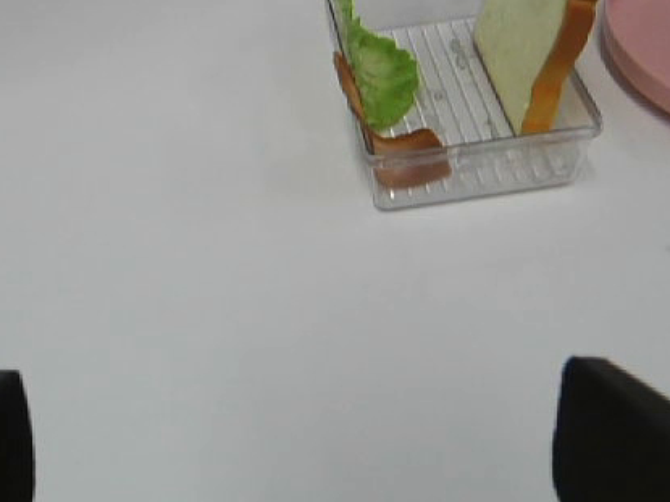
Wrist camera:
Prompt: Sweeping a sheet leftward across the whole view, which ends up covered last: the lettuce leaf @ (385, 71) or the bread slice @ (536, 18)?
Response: The lettuce leaf

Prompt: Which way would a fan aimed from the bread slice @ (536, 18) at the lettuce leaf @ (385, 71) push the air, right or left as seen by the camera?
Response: Left

